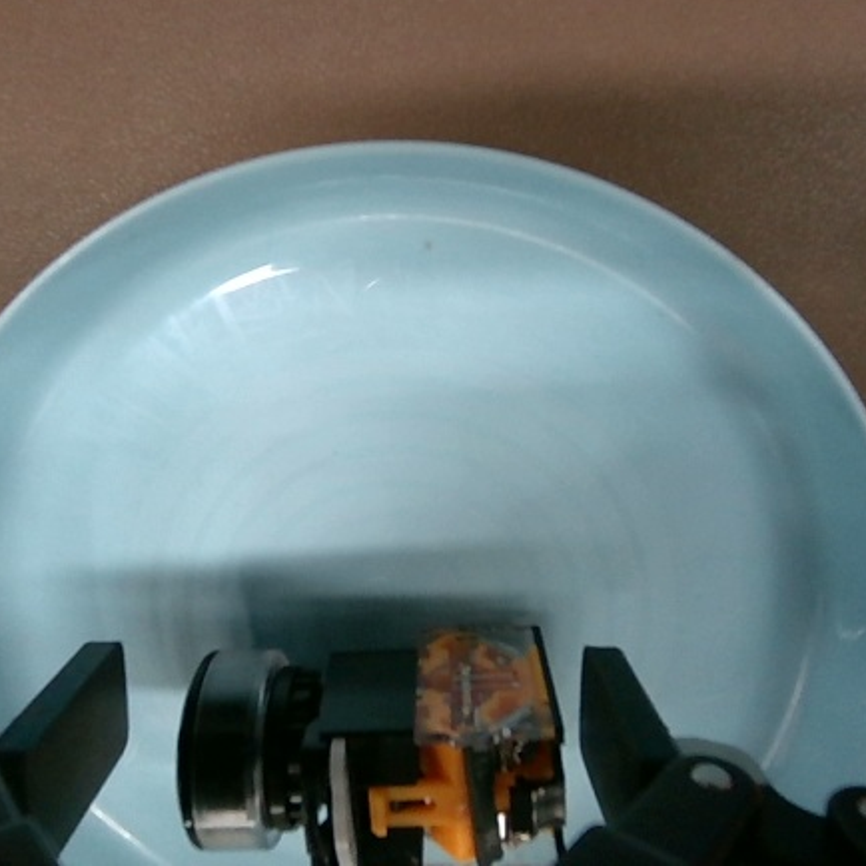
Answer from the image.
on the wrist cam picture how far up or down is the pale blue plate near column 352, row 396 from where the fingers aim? Up 0.063 metres.
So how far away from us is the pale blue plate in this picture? ~0.147 metres.
